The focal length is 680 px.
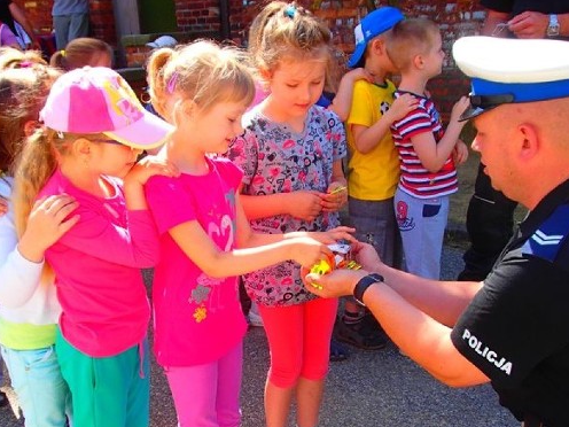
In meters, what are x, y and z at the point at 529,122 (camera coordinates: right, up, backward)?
(0.65, 0.24, -1.84)

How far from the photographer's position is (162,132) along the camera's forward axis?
2.09 meters

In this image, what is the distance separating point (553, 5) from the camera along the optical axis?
3831 millimetres

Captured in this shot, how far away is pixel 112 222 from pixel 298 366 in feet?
3.29

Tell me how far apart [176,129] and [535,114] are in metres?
1.06

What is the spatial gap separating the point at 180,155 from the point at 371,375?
1965 millimetres

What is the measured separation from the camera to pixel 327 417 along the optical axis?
3.24m

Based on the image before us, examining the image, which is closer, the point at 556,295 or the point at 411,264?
the point at 556,295

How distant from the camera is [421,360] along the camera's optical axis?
1941mm

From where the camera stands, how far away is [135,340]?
227 cm

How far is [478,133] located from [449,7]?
628 centimetres

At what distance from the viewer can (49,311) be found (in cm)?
235

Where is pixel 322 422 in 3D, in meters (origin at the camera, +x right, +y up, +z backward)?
(0.18, -1.00, -3.19)

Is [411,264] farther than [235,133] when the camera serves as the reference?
Yes

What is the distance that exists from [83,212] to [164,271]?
1.05 feet

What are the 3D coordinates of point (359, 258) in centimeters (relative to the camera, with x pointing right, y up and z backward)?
(28, -17, -256)

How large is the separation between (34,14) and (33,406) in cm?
999

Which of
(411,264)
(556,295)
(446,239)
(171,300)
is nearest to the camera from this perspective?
(556,295)

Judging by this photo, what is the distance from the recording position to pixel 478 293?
183 cm

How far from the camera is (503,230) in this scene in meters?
4.28

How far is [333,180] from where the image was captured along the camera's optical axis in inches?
118

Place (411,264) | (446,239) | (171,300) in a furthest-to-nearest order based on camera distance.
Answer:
1. (446,239)
2. (411,264)
3. (171,300)

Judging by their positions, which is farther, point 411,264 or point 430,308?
point 411,264
